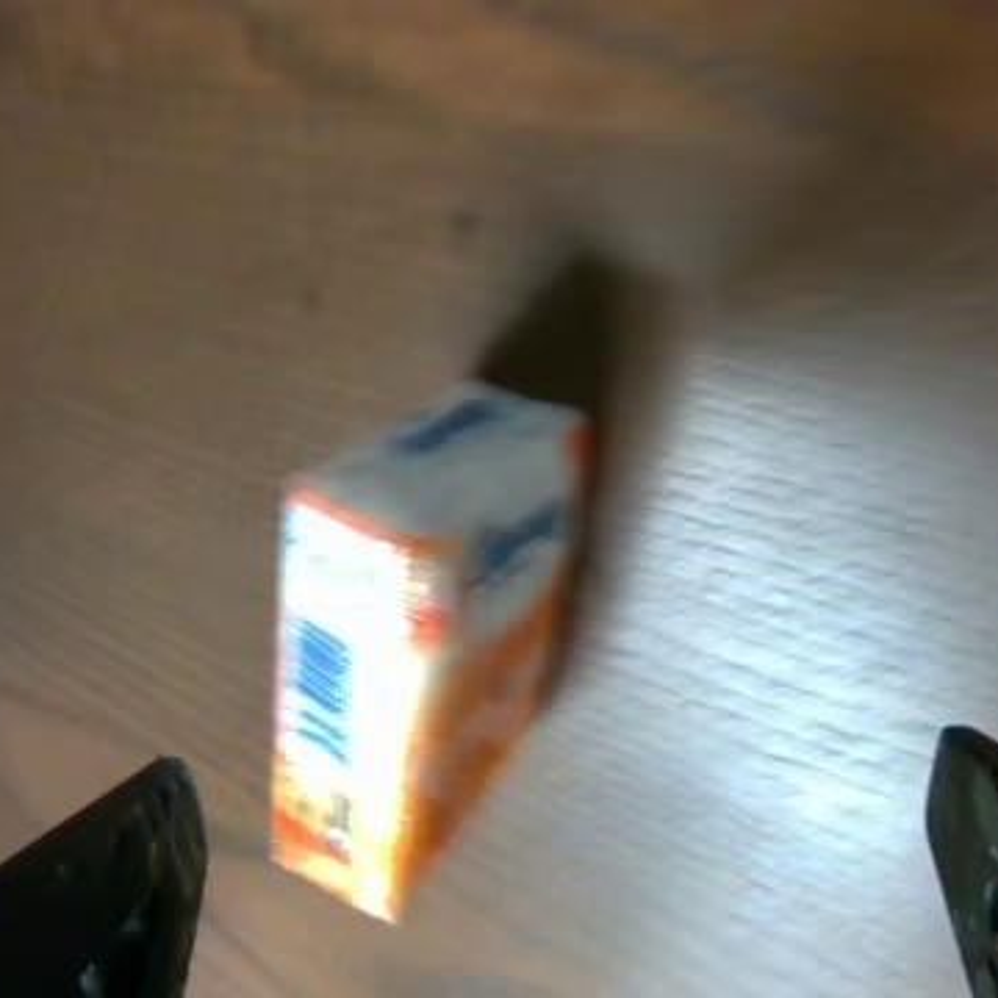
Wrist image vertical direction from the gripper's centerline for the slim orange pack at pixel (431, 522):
up
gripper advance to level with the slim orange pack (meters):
0.031
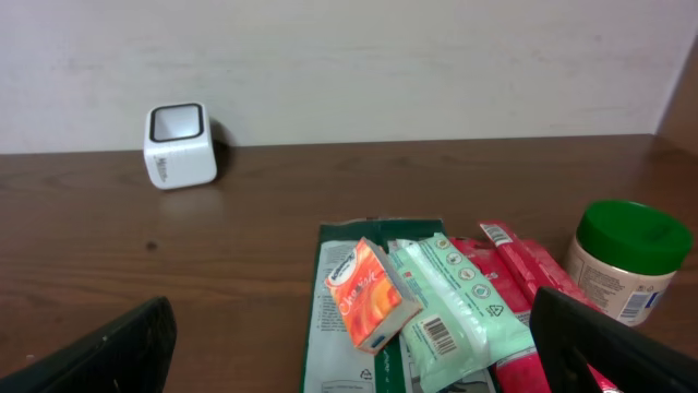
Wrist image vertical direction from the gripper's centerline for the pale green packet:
down
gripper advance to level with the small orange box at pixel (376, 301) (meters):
0.122
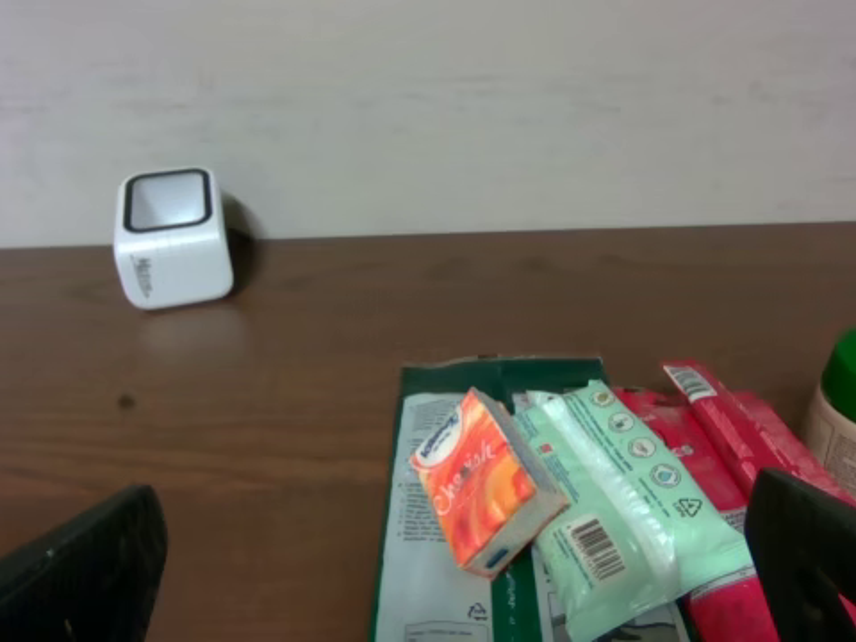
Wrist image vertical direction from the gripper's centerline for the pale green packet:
down
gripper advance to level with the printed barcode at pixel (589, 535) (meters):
0.114
